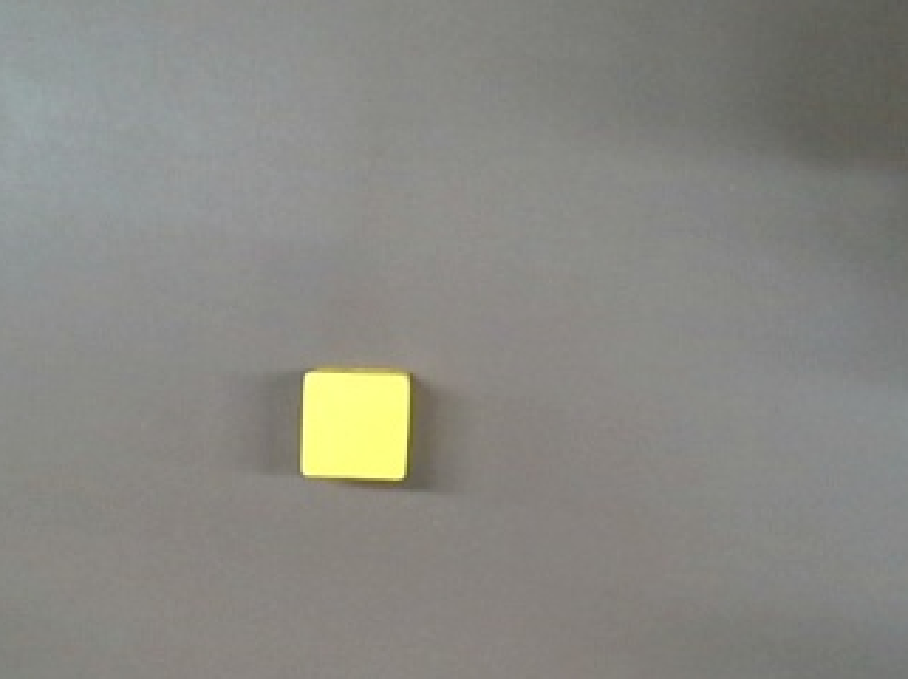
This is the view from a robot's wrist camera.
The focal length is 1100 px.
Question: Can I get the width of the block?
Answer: Something like 4.8 cm.

